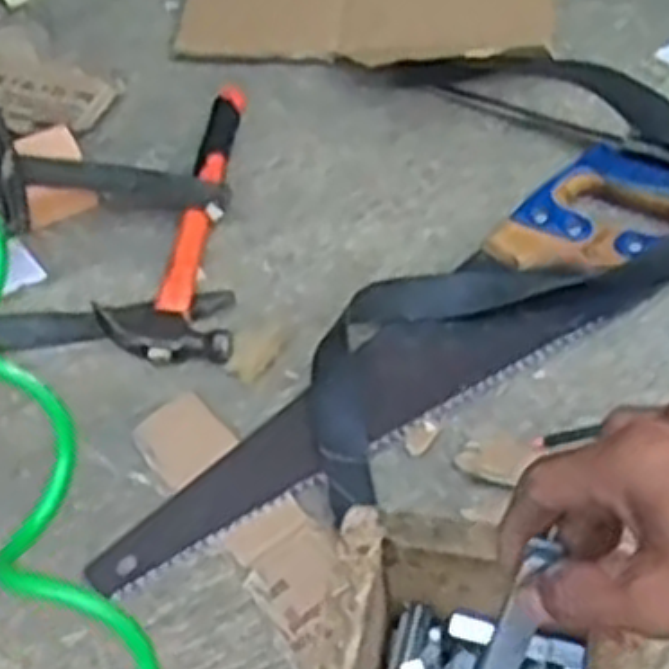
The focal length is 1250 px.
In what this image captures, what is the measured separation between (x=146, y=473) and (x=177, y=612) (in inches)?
3.85

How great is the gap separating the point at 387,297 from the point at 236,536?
19.7cm

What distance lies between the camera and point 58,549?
0.752 m

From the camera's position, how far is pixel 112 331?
33.50 inches

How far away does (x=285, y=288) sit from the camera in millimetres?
874

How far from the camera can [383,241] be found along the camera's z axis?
0.905 metres

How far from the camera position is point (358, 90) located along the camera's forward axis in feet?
3.273

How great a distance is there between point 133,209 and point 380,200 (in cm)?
18.1

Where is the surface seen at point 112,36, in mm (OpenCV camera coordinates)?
(-185, -246, 1049)

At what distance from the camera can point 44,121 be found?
97.6cm

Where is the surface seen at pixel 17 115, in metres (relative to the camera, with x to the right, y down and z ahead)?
(-0.248, -0.170, 0.983)

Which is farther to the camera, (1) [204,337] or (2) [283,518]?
(1) [204,337]

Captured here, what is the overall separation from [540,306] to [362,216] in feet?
0.512

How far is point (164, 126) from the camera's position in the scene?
979 millimetres

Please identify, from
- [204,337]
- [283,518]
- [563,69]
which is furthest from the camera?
[563,69]

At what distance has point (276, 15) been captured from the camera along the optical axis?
42.27 inches

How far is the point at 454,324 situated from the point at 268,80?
276 millimetres

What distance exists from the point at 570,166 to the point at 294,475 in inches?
12.29

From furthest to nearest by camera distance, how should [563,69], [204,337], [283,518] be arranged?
[563,69]
[204,337]
[283,518]

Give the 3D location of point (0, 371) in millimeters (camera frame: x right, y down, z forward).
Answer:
(-130, 14, 487)

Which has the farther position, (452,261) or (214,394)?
(452,261)

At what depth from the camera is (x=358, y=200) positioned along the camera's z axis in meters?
0.930

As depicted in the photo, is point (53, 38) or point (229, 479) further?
point (53, 38)
